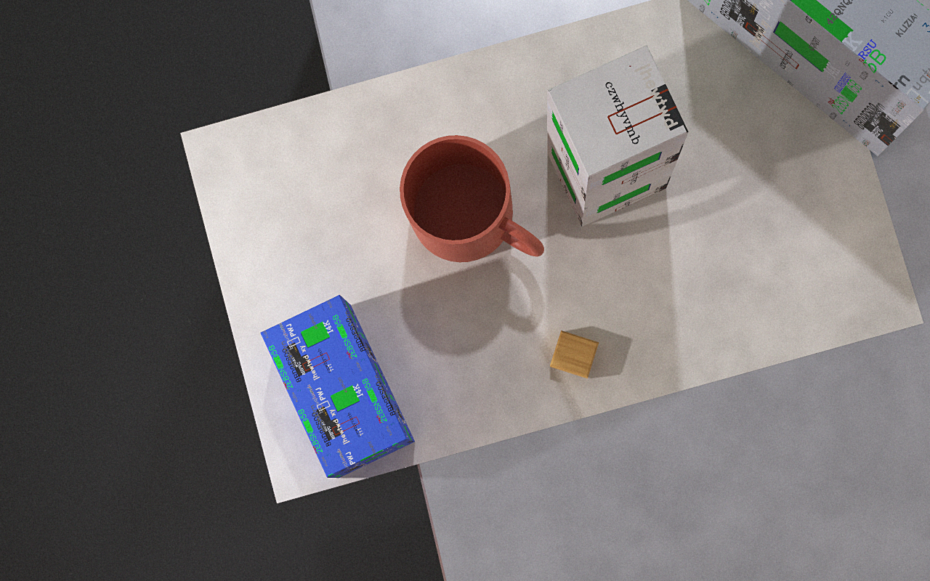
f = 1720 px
In the actual world, the box located at (337, 387) is how far from the mug located at (461, 200), in metres?
about 0.19 m
Tell me if the block located at (574, 354) would slide into a 0.07 m opening without touching the sides. Write 1 for yes and 0 for no.
1
Any idea how wide the box located at (337, 387) is, in metres?
about 0.07 m
